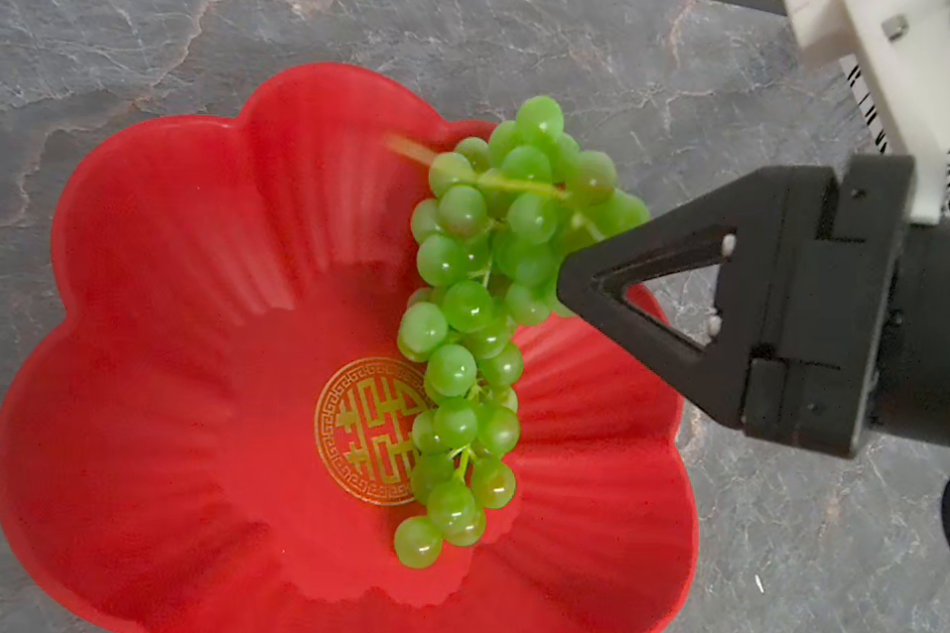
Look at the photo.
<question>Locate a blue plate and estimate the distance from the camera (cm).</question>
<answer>can't see any blue plate</answer>
